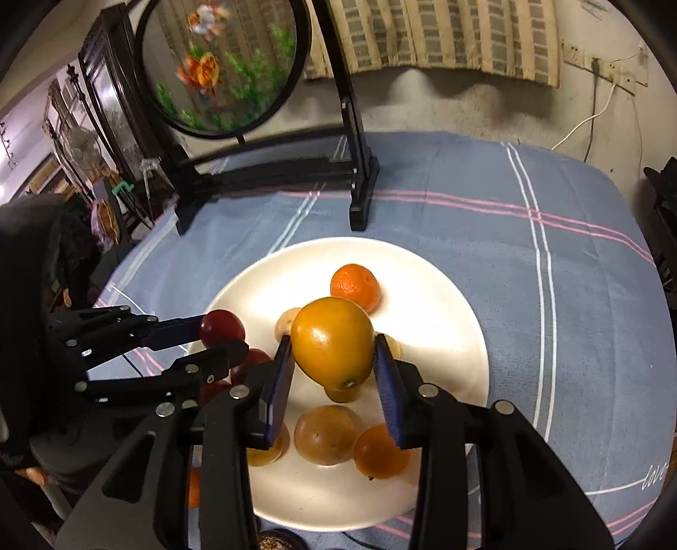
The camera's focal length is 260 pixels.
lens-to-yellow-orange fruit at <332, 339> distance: 0.096 m
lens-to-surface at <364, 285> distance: 0.209 m
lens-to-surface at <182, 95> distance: 0.268 m
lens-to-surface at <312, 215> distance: 0.351 m
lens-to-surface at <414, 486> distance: 0.121 m
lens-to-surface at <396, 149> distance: 0.395 m
